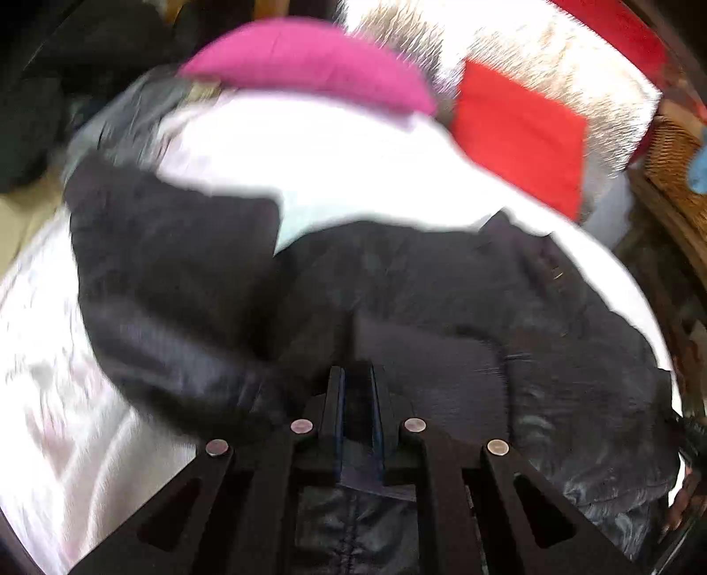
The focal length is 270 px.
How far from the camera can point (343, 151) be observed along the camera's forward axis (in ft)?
1.066

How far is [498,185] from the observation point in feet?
1.232

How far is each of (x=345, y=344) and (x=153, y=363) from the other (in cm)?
9.5

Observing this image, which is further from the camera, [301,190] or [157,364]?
[301,190]

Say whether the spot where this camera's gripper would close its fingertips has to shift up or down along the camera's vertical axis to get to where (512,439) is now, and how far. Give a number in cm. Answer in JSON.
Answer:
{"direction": "down", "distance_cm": 4.7}

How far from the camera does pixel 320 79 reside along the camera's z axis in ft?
0.988

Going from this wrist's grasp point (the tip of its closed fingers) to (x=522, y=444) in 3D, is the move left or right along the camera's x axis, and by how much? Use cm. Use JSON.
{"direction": "right", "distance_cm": 10.4}

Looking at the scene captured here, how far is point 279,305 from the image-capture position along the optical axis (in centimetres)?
15.1

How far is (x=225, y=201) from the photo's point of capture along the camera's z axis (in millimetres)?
185

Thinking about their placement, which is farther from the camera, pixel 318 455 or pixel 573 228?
pixel 573 228

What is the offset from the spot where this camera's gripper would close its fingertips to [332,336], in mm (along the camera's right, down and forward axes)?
(-10, -18, 9)

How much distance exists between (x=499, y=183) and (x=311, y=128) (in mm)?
320

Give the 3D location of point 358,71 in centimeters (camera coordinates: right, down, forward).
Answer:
(0.9, -32.3, 27.4)

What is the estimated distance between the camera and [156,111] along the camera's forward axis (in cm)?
25.8

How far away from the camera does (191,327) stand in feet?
0.347

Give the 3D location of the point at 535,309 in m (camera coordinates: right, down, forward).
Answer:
(0.164, 0.005, 0.201)

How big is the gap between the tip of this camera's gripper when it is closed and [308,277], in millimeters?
66

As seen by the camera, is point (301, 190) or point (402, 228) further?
point (301, 190)

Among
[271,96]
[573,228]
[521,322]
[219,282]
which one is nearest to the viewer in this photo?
[219,282]

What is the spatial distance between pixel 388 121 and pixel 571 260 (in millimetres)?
315

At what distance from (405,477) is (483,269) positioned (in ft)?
0.647

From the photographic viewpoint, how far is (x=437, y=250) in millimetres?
213

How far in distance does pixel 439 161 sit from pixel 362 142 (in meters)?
0.115

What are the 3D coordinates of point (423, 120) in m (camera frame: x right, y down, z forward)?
(0.115, -0.293, 0.351)

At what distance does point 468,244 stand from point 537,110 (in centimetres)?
62.4

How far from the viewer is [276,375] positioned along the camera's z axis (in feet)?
0.350

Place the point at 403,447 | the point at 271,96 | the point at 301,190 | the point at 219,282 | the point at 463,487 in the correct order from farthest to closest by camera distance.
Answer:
1. the point at 271,96
2. the point at 301,190
3. the point at 219,282
4. the point at 403,447
5. the point at 463,487
